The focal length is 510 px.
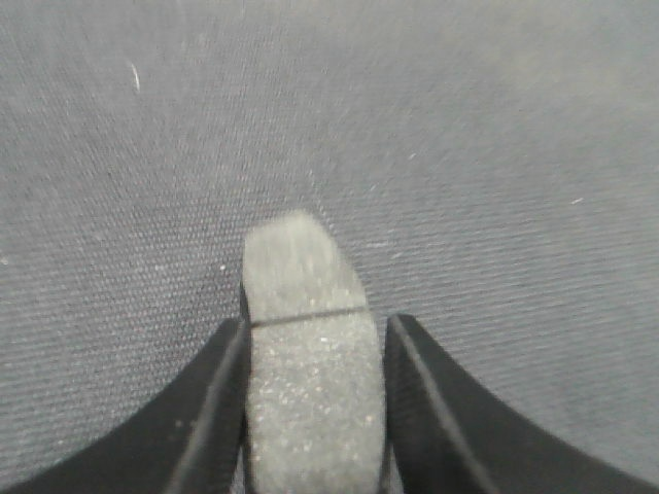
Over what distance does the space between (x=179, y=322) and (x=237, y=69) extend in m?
0.104

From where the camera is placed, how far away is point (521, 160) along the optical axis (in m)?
0.221

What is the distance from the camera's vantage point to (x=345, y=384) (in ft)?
0.354

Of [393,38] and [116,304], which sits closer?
[116,304]

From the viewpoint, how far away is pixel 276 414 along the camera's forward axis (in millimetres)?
103

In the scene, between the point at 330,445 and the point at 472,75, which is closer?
the point at 330,445

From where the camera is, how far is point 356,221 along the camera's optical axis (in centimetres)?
19.8

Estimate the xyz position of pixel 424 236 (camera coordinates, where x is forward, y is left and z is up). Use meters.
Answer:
(0.201, -0.043, -0.005)

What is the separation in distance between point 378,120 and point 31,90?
0.133 meters

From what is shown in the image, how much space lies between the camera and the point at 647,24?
0.263m

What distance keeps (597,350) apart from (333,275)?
0.119 metres

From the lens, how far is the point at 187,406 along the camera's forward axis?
0.258 feet

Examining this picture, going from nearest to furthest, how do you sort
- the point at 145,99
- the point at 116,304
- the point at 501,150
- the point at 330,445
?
the point at 330,445
the point at 116,304
the point at 145,99
the point at 501,150

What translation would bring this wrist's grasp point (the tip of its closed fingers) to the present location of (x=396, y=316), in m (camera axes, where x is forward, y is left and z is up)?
(-0.003, -0.018, 0.009)

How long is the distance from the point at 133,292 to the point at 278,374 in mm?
84

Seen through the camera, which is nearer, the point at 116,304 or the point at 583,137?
the point at 116,304

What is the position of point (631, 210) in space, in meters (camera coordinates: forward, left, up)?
(0.224, -0.137, 0.006)

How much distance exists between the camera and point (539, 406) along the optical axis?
18.9cm

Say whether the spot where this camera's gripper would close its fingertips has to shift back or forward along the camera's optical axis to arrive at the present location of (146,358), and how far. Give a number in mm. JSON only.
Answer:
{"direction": "forward", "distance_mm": 48}

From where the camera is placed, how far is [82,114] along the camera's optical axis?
19.0cm

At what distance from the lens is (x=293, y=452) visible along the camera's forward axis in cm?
9.7

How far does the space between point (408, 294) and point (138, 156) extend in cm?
11.3

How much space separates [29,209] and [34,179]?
1.1cm

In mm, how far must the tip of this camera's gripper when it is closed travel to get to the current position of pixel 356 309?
14

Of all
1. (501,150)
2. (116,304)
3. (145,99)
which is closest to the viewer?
(116,304)

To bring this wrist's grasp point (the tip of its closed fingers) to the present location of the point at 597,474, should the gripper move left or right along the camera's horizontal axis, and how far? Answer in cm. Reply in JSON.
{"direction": "right", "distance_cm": 3.3}

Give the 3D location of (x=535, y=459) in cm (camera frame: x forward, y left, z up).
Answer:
(6.5, -2.8, -3.0)
